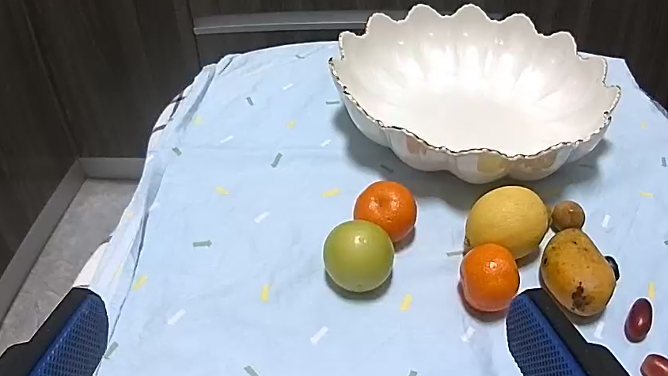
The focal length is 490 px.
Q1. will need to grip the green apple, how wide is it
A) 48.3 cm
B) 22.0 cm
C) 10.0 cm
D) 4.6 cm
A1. D) 4.6 cm

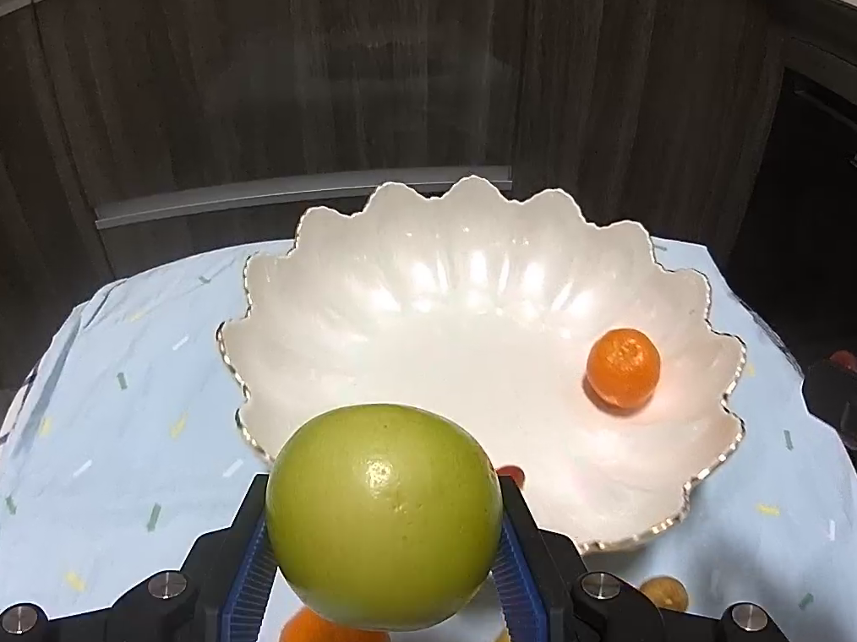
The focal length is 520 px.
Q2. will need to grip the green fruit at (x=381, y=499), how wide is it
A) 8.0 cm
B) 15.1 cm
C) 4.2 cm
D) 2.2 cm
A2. C) 4.2 cm

